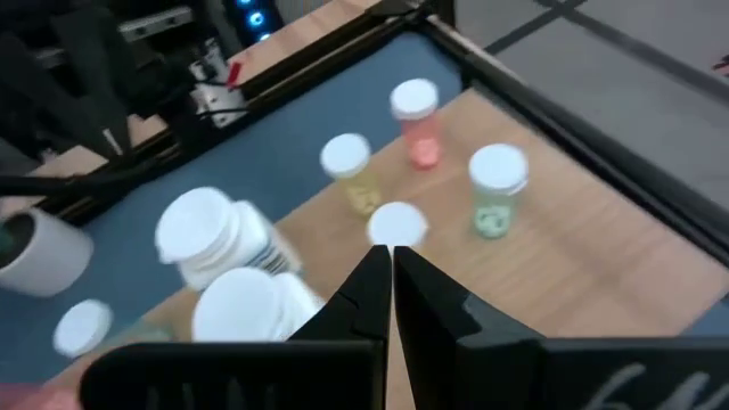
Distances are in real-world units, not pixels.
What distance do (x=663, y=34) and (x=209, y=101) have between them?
174.9 centimetres

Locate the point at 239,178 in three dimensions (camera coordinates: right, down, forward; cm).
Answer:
(-16.2, -3.4, 50.3)

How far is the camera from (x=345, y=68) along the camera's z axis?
559mm

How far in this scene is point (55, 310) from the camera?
46.5 cm

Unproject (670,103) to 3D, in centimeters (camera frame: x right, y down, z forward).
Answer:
(108.9, -35.2, 128.2)

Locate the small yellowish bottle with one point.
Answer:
[396,226]

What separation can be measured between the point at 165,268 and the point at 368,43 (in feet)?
1.38

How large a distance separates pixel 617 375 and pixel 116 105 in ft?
0.76

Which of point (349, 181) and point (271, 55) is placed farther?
point (271, 55)

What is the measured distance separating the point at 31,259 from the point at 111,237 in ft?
0.29

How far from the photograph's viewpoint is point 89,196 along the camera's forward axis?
1.690 ft

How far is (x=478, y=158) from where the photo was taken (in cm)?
18.4

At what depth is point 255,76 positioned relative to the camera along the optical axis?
0.57 meters

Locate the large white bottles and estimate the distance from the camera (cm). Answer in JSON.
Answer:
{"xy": [211, 232], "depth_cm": 17.7}

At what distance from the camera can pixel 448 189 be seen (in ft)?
0.81

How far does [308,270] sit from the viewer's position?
0.24m

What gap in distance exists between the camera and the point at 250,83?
57.0 centimetres

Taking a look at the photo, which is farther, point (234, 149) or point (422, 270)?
point (234, 149)

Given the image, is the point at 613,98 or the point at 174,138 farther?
the point at 613,98
